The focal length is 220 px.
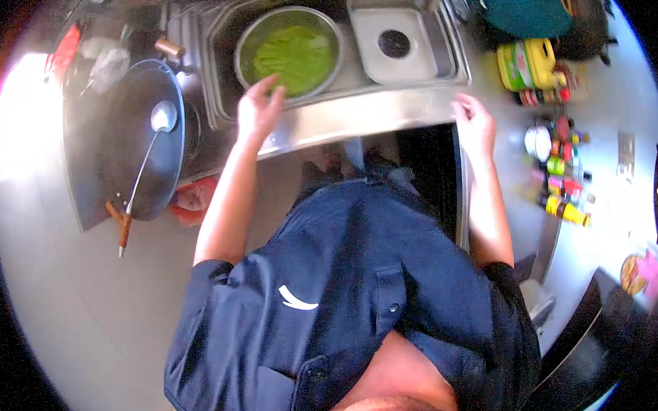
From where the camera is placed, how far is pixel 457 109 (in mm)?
350

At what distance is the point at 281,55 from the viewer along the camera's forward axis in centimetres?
62.0

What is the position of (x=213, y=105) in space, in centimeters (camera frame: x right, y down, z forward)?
(-32.3, -27.4, 50.8)

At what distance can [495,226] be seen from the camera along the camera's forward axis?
0.327m

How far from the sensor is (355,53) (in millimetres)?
559

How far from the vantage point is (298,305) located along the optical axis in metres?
0.181

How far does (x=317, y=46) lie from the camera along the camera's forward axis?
23.82 inches

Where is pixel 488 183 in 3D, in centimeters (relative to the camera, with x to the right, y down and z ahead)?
(29.9, -3.8, 33.6)

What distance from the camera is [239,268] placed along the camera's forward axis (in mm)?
225

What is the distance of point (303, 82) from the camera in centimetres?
64.5

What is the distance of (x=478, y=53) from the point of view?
422 mm
